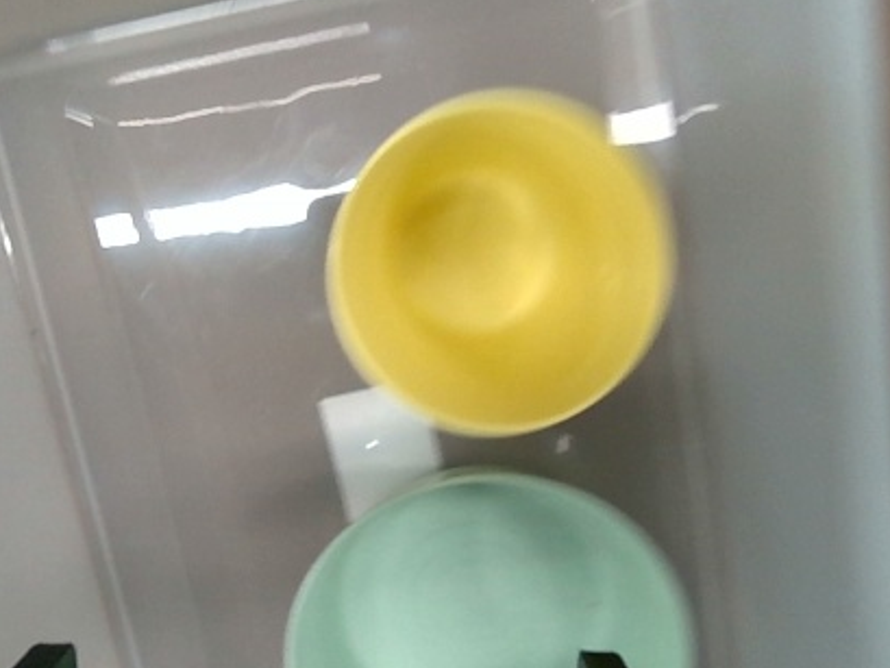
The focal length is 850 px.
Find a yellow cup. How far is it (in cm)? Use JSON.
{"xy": [503, 260], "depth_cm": 27.0}
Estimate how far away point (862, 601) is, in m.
0.212
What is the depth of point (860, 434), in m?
0.201
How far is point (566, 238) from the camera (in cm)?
25.7
